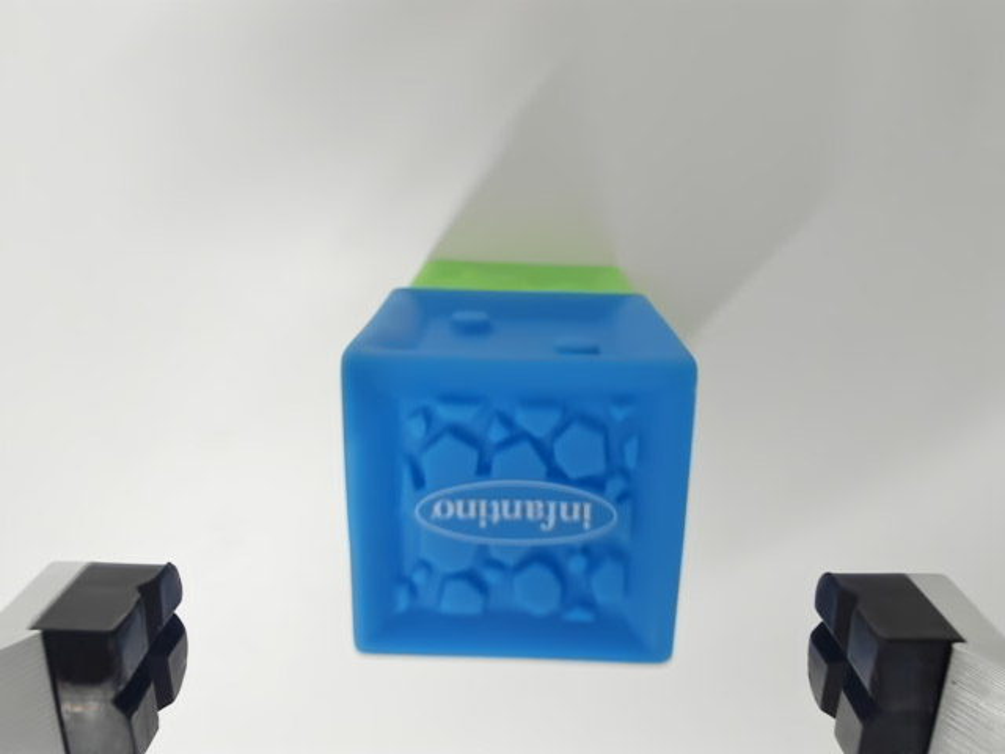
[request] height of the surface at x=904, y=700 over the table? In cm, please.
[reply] 13.9
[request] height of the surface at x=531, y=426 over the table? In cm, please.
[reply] 9.9
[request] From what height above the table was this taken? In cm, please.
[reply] 21.5
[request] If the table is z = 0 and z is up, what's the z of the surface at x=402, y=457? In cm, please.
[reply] 9.9
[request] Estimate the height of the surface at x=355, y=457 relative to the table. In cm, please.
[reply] 10.1
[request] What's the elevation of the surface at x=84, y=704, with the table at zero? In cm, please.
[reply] 14.0
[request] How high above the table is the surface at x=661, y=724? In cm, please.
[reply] 0.0
